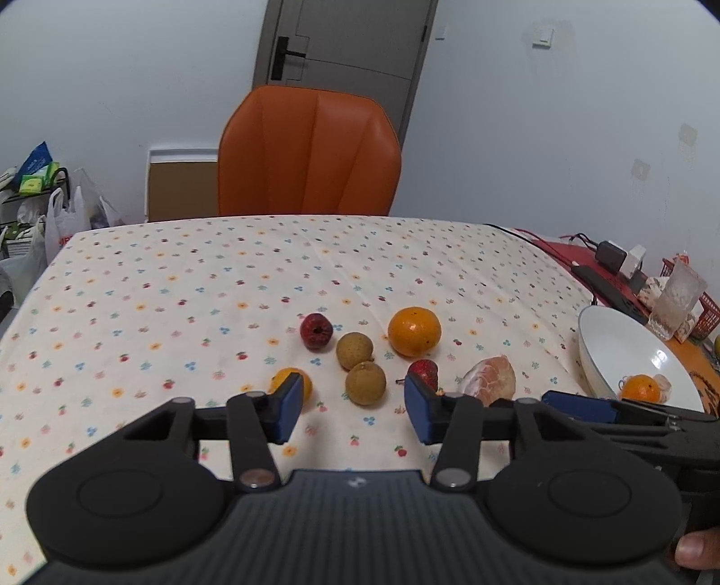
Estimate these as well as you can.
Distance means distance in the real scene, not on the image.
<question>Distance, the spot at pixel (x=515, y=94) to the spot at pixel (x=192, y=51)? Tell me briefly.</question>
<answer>About 1465 millimeters, straight-line.</answer>
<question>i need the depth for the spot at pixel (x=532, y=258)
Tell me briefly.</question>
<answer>About 491 millimeters from the camera.</answer>
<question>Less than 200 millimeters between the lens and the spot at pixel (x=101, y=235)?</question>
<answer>no</answer>
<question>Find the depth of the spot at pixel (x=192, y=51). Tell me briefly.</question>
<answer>About 1124 millimeters from the camera.</answer>
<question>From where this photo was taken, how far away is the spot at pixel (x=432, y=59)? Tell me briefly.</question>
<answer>Roughly 1445 millimeters from the viewpoint.</answer>
